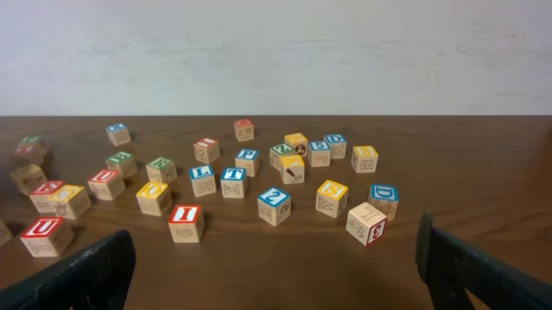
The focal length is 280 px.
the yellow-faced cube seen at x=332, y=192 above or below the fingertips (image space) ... Above
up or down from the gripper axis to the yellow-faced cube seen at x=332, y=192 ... Down
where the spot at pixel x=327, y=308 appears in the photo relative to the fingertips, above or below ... Below
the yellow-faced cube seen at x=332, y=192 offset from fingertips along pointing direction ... 9 inches
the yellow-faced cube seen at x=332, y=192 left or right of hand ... Right
